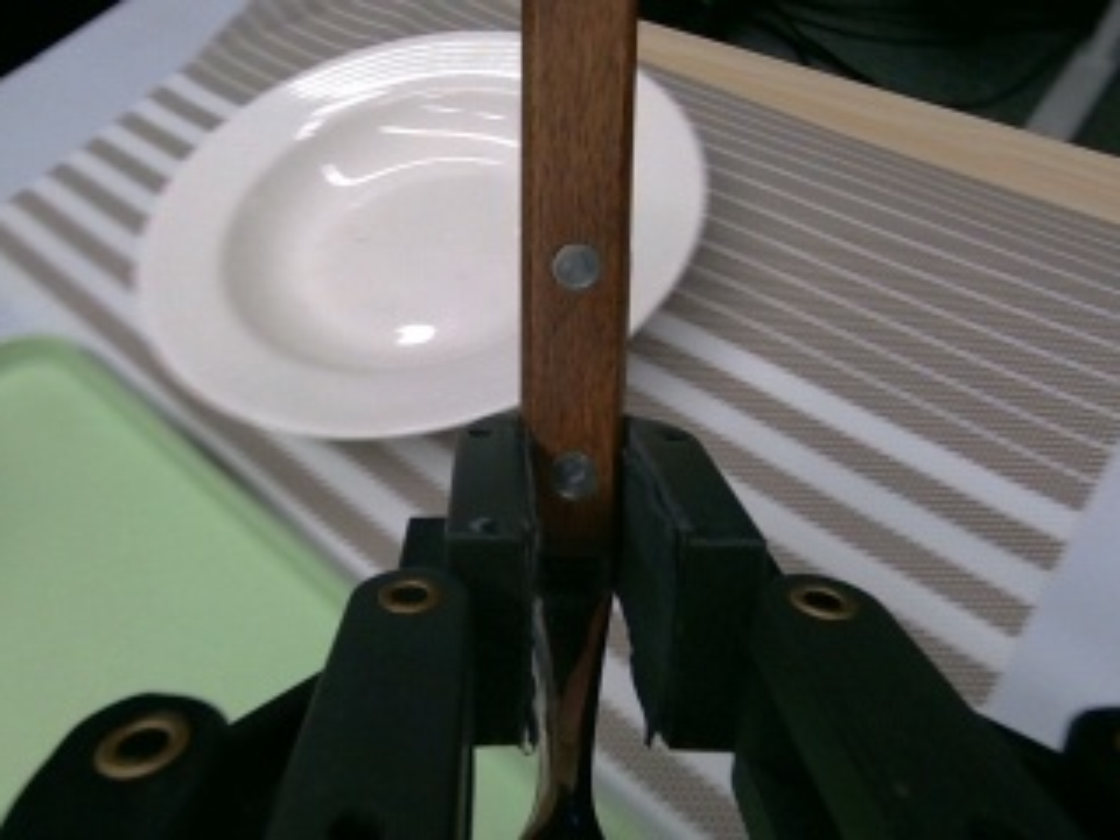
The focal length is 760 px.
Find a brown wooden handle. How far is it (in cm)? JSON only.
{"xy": [582, 180], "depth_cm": 8.3}
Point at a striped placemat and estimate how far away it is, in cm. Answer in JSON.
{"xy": [901, 341], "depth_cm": 26.0}
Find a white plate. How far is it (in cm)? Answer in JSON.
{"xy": [330, 260], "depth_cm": 31.2}
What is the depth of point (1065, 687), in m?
0.20
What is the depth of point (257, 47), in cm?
42.4
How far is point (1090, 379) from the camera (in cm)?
24.1
